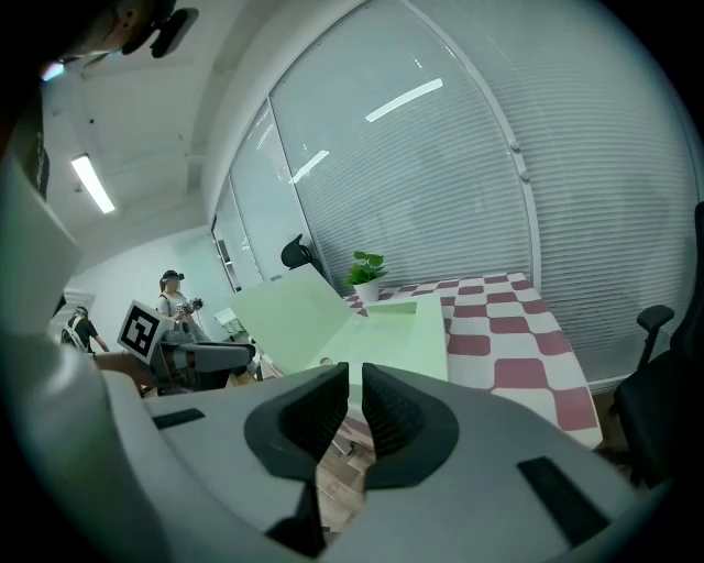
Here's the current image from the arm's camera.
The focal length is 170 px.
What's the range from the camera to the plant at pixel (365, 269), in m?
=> about 0.676 m
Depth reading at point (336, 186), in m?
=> about 0.821 m
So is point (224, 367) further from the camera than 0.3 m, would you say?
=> no
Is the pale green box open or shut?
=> Open
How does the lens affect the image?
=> It gives a wide fisheye view with curved lines and dark, rounded corners.
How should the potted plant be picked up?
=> Grip it gently by its white pot and keep it upright, avoiding the leaves.
